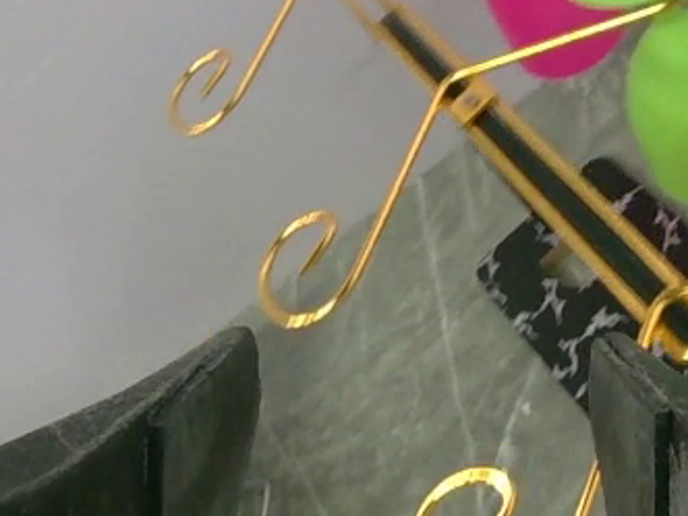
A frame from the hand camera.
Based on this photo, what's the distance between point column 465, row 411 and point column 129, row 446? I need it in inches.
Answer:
Around 20.9 inches
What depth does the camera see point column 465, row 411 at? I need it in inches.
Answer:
Around 23.9 inches
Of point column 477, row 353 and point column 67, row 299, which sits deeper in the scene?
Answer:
Point column 67, row 299
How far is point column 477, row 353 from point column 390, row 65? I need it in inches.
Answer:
Around 9.3 inches
